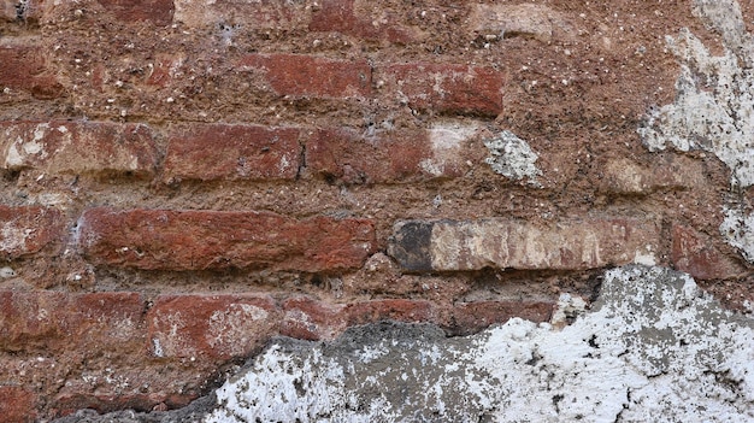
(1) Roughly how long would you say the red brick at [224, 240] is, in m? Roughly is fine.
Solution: Around 0.28 m
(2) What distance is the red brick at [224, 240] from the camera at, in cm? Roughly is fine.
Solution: Around 105 cm
